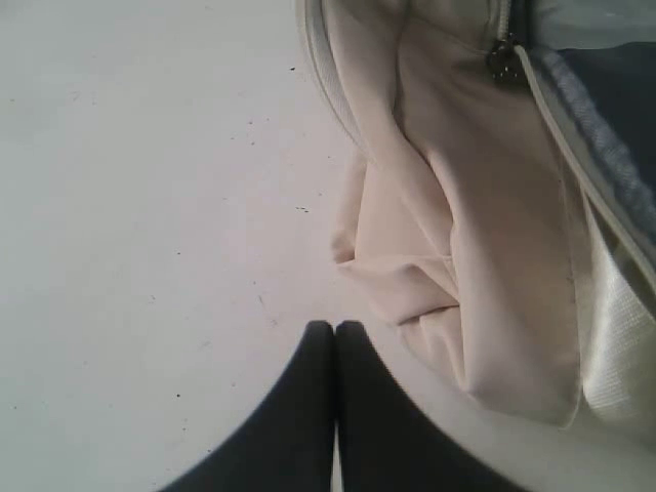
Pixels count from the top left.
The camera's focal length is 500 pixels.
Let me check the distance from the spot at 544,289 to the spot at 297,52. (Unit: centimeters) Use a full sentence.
The spot at 544,289 and the spot at 297,52 sit about 32.4 cm from each other.
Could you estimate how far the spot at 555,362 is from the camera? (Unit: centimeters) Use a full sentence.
The camera's distance to the spot at 555,362 comes out to 17.7 cm.
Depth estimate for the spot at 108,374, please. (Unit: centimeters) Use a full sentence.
From the look of it, the spot at 108,374 is 24.8 cm from the camera.
